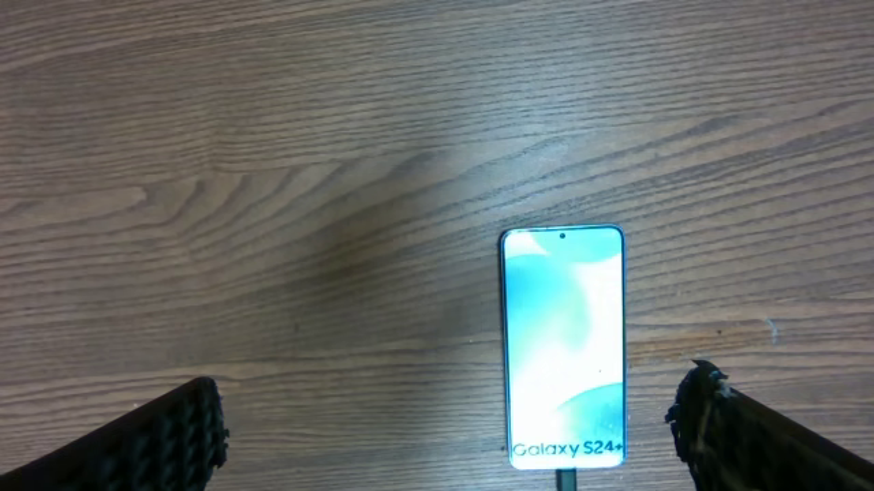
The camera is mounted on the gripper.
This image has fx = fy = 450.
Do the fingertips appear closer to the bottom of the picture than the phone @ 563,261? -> yes
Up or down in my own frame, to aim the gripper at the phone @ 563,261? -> down
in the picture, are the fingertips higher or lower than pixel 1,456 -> higher
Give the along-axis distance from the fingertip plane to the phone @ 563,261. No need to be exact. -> roughly 17 cm
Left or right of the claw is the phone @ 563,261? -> right
